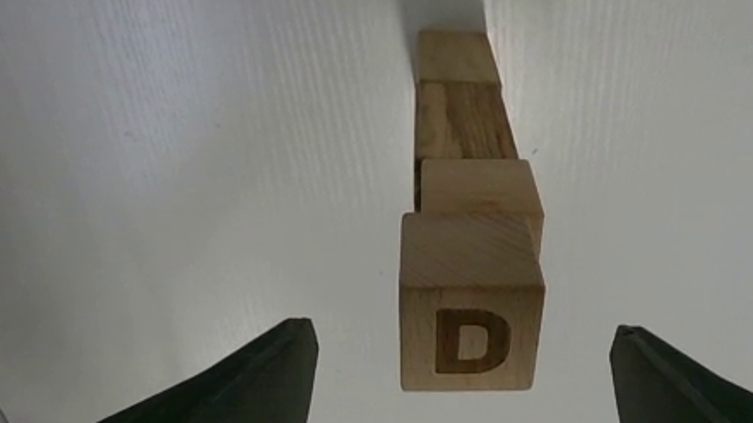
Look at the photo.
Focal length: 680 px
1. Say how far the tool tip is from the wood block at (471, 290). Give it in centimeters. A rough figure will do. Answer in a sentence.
The separation between the fingertips and the wood block at (471, 290) measures 2 centimeters.
